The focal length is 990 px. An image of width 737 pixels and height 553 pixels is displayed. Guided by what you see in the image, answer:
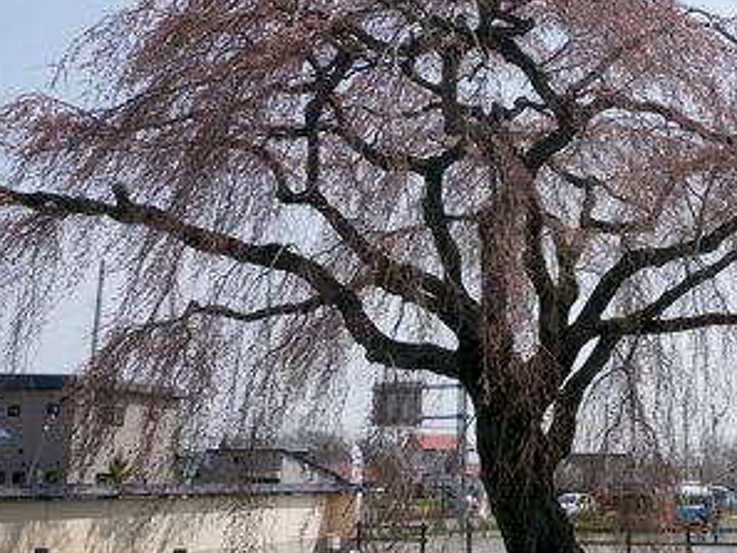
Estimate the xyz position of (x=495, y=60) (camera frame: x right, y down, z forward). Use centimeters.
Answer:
(127, -218, 983)

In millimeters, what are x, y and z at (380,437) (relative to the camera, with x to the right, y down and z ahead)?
(126, 1375, 8651)

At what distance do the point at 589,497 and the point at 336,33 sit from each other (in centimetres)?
522

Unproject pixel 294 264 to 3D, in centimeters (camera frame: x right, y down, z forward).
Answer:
(-63, -12, 894)

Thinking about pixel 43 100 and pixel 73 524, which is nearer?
pixel 43 100

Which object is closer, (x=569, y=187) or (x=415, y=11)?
(x=415, y=11)

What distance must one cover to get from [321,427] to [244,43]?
137 inches

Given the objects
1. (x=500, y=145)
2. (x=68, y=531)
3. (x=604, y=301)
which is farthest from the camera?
(x=68, y=531)

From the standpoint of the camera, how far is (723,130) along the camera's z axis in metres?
8.55

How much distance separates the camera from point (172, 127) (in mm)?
9006

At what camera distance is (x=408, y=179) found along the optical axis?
8.44m

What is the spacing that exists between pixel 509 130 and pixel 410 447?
3.27 meters

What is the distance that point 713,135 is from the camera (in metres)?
8.55

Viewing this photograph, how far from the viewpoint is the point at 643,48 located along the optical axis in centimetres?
884

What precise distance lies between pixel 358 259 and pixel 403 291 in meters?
0.55

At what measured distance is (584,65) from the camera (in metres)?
9.66

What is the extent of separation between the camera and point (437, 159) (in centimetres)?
941

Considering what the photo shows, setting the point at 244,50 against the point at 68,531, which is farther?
the point at 68,531

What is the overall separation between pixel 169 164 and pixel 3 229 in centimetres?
273

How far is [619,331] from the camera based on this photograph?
9705mm

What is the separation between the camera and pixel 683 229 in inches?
352

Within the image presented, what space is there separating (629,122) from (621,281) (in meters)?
1.65

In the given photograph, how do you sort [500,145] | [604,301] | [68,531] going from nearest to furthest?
[500,145] < [604,301] < [68,531]
